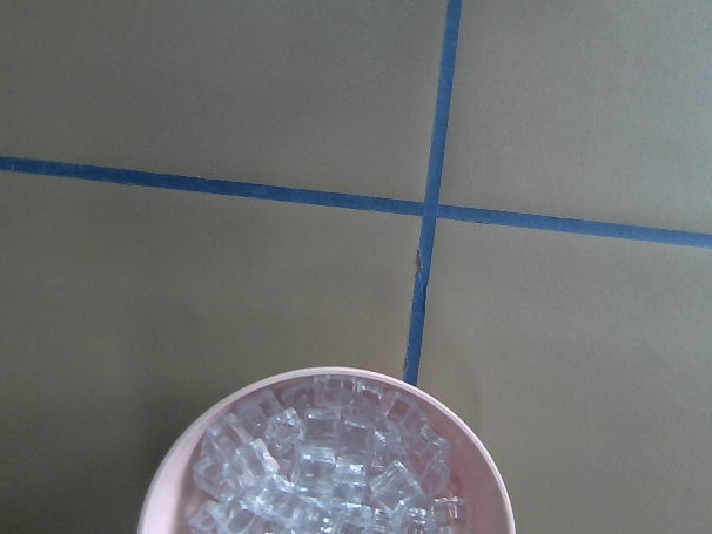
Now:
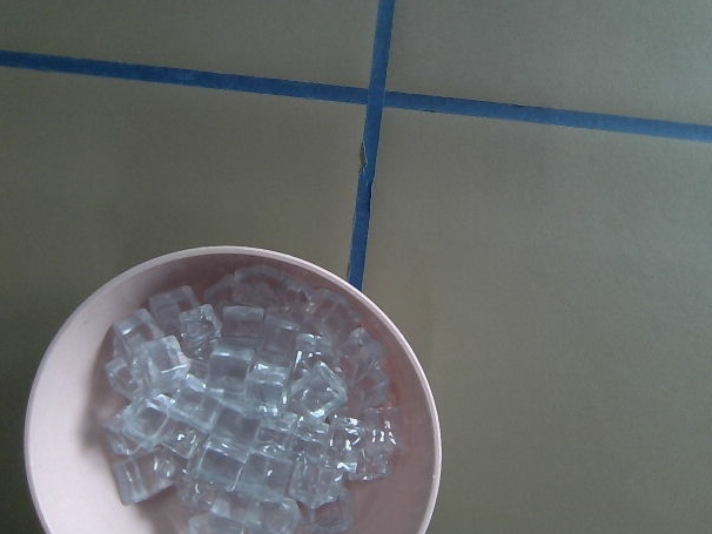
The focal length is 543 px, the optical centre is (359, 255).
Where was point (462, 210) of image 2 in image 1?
[507, 310]
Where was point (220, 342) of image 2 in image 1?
[302, 443]
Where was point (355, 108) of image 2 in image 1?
[411, 219]
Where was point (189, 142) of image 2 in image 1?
[260, 249]
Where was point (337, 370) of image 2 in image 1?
[409, 466]
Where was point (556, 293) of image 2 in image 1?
[590, 384]
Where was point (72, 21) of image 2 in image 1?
[153, 139]
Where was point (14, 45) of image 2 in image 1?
[97, 160]
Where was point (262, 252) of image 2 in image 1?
[358, 373]
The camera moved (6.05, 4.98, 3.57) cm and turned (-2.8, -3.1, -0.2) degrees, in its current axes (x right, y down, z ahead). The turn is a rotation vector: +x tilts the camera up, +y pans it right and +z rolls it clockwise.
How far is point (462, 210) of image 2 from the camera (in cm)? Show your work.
In image 1: (507, 310)
Lens distortion: small
Corrected for the turn = (507, 310) rotated by (2.8, 3.1, 0.2) degrees = (538, 285)
Parallax in x = 538 - 462 = 76 px
Pixels from centre = 538 - 359 = 179 px
Depth = (focal length · move right - pixels from centre · move ahead) / parallax = (543 · 6.05 - 179 · 3.57) / 76 = (3285.15 - 639.03) / 76 = 2646.12 / 76 = 34.8 cm
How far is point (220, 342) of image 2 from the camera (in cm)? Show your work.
In image 1: (302, 443)
Lens distortion: small
Corrected for the turn = (302, 443) rotated by (2.8, 3.1, 0.2) degrees = (332, 413)
Parallax in x = 332 - 220 = 112 px
Pixels from centre = 332 - 359 = -27 px
Depth = (focal length · move right - pixels from centre · move ahead) / parallax = (543 · 6.05 - (-27) · 3.57) / 112 = (3285.15 - (-96.39)) / 112 = 3381.54 / 112 = 30.2 cm
